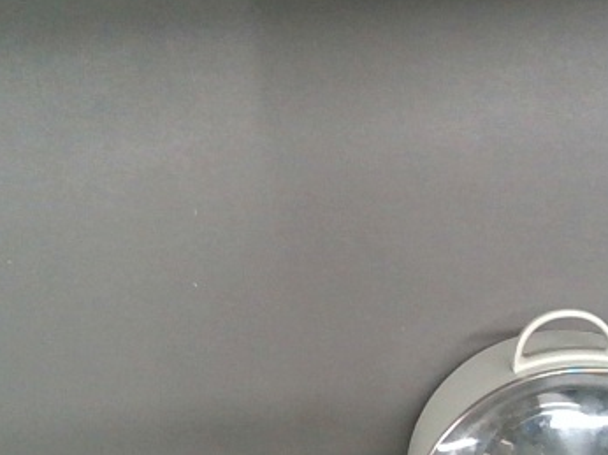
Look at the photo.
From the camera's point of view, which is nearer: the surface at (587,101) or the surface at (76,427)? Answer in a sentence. That's the surface at (587,101).
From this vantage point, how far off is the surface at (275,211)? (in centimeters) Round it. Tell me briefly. Roughly 59 cm from the viewpoint.
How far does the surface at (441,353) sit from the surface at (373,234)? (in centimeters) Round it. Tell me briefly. About 12 cm apart.
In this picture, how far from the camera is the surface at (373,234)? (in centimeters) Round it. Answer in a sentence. The camera is 57 cm from the surface at (373,234).
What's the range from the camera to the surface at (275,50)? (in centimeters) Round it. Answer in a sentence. I'd say 58 cm.
